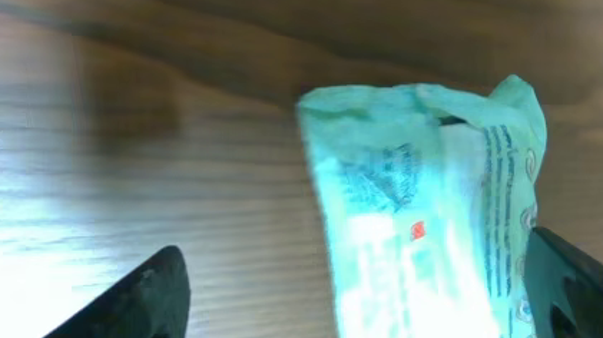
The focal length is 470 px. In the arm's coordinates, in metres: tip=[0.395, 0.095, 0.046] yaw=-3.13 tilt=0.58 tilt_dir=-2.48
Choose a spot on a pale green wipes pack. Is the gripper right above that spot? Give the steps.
Pale green wipes pack: pixel (401, 232)
Going straight down, the gripper lands at: (261, 207)
Gap right in the picture ≈ 0.038 m
Gap up in the picture ≈ -0.007 m
Picture right, in the arm's axes = (cos(yaw), sin(yaw)) = (cos(-3.13), sin(-3.13)) = (-1.000, -0.012)
Picture up, in the arm's axes = (-sin(yaw), cos(yaw)) = (0.012, -1.000)
Move = gap right × picture right + gap up × picture up = 0.038 × (-1.000, -0.012) + (-0.007) × (0.012, -1.000) = (-0.038, 0.007) m
Target = tip + move = (0.395, 0.095) + (-0.038, 0.007) = (0.357, 0.102) m
Distance to move = √((-0.038)² + 0.007²) = 0.039 m
Lined up (within 0.02 m)? 0.039 ≥ 0.02, so no
